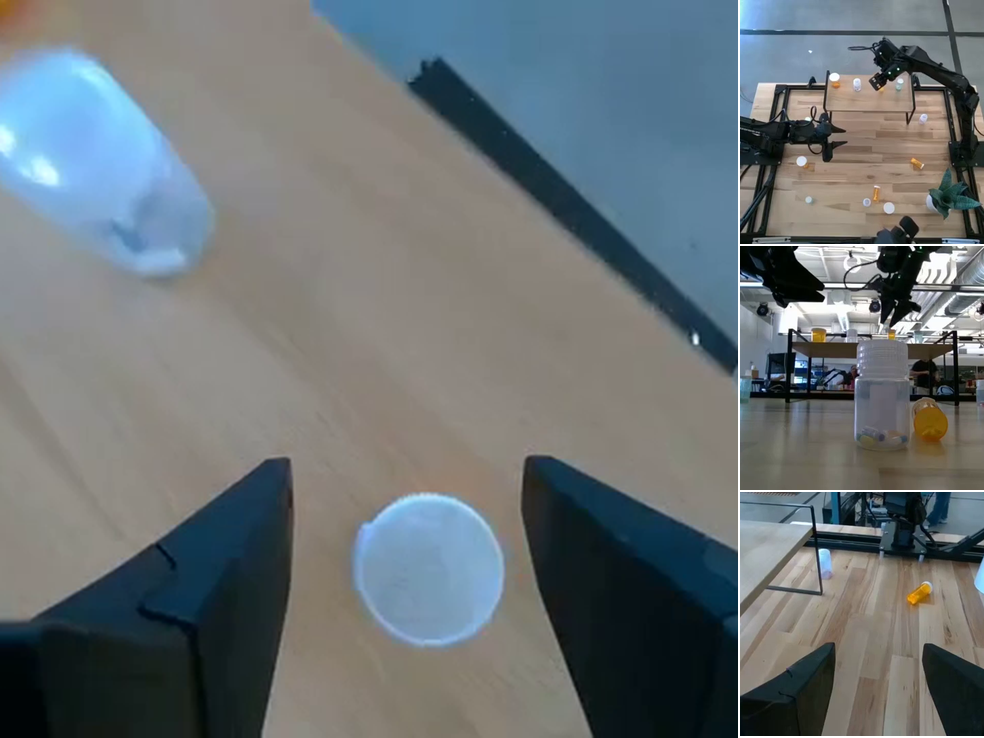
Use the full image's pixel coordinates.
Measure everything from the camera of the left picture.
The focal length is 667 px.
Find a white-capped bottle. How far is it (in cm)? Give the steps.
Location: (429, 569)
Endpoints: (353, 570), (503, 570)
Apparent span = 503 - 353 = 150 px
Physical span ≈ 3.9 cm
Depth = focal length · physical span / apparent span = 667 · 3.9 / 150 = 17.3 cm
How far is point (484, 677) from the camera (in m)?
0.17
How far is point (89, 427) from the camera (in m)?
0.18
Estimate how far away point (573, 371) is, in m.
0.17
